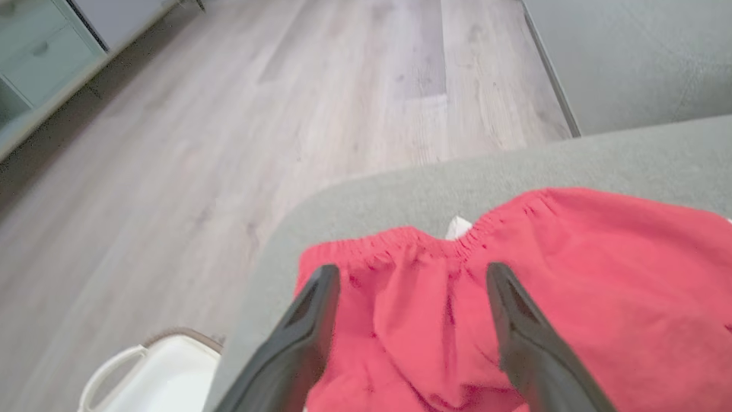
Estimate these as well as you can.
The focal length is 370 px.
Checking: how far is the single white basket near (144, 411) from my camera right now? Roughly is fine.
60cm
Give the depth of pixel (104, 84) relative to the camera. Roughly is fine.
204cm
How far would I have to move to get from the single white basket near (144, 411) to pixel (595, 245) in a straight line? Roughly is fine.
71cm
Work out how far pixel (661, 263) is from pixel (51, 320). Roughly is fine.
119cm
which of pixel (494, 50) and pixel (216, 307) does the camera see from farther away
Pixel (494, 50)
Let me know the depth of pixel (595, 245). Roughly is fine.
17cm
